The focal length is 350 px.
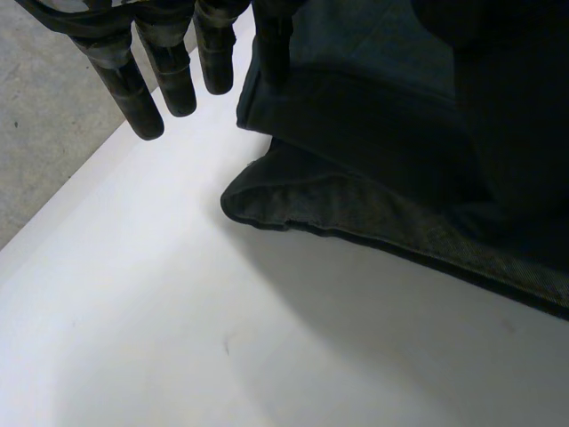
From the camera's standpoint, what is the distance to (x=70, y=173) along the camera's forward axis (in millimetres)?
554

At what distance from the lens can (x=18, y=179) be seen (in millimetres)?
523

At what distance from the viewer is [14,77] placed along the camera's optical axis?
480 mm

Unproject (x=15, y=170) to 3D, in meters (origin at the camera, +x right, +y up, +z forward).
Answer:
(-0.404, 0.069, 0.517)

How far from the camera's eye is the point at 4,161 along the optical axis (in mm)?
507

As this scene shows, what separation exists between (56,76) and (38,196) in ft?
0.608

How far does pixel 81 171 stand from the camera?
0.539 metres

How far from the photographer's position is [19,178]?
52.3cm

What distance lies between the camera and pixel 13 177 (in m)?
0.520

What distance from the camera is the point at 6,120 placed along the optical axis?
0.492 metres

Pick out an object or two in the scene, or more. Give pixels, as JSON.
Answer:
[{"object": "folded hem", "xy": [356, 116]}]

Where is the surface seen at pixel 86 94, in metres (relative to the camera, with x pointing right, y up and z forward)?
(-0.304, 0.187, 0.530)
